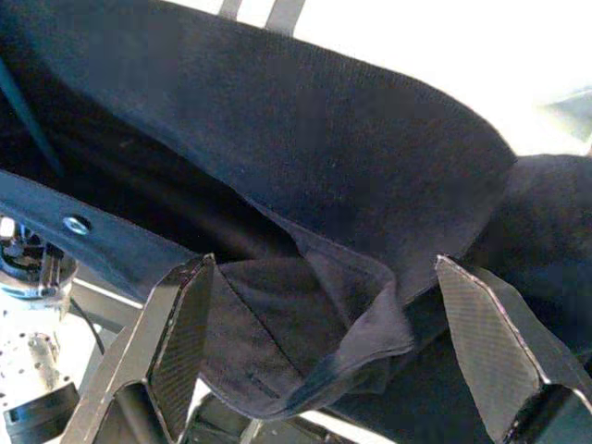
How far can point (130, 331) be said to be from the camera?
0.07 m

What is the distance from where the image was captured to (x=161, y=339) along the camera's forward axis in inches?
2.91

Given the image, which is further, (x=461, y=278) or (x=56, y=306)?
(x=56, y=306)

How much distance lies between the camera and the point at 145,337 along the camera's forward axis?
7.4cm

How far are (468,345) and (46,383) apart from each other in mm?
389

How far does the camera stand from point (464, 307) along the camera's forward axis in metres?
0.09

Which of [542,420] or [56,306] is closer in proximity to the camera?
[542,420]

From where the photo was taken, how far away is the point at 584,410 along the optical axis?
0.208ft

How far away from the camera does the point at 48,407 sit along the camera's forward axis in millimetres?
333

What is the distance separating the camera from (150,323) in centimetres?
7.7

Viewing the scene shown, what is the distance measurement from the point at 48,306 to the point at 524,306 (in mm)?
414

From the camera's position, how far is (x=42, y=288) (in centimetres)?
35.2

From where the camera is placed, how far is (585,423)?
6.4 cm

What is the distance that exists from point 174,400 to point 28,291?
354 millimetres

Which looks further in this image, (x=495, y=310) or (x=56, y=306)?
(x=56, y=306)

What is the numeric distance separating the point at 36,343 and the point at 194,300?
354 millimetres

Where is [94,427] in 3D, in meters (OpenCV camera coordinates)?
(-0.033, 0.035, 0.060)

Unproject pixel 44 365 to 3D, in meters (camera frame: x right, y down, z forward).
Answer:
(-0.233, 0.141, 0.347)

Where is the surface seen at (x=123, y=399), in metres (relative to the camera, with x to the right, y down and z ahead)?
(-0.030, 0.032, 0.065)

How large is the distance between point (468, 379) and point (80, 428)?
0.08 m
